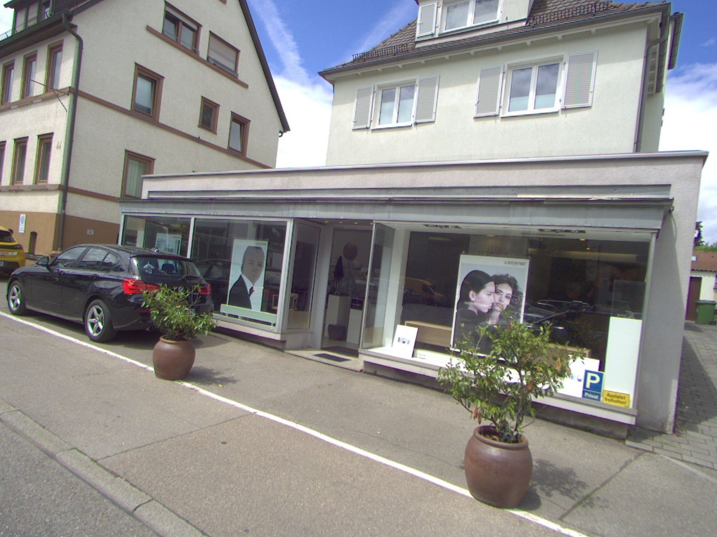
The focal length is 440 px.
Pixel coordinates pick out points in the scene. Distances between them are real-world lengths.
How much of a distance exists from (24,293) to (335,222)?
560cm

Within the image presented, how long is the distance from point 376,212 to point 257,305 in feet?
10.1

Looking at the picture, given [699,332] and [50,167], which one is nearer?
[699,332]

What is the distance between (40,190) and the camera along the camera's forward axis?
13.8 meters

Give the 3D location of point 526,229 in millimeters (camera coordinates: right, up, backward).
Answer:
(2022, 453, -5429)

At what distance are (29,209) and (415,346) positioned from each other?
14297 millimetres

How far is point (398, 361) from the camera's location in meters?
6.14

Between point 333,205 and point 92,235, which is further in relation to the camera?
point 92,235

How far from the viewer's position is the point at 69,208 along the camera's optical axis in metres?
13.5

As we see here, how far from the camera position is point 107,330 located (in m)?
6.26

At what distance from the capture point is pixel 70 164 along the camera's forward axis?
1335 centimetres

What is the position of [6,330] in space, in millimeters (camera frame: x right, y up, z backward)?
(-5371, -913, -6600)

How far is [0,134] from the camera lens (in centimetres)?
1603

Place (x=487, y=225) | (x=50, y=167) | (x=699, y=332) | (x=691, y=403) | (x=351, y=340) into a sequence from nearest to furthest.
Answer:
(x=487, y=225)
(x=691, y=403)
(x=351, y=340)
(x=699, y=332)
(x=50, y=167)

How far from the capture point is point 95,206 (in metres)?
14.2

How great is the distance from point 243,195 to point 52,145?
8864 millimetres

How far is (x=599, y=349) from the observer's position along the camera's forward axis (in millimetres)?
7196

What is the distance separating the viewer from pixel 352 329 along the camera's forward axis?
30.8ft

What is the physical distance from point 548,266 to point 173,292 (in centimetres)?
911

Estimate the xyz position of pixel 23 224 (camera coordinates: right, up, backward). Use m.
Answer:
(-11.08, 1.40, -14.38)

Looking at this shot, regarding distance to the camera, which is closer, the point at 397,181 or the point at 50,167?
the point at 397,181

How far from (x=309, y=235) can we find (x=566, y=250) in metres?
6.58

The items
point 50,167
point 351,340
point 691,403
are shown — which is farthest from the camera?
point 50,167
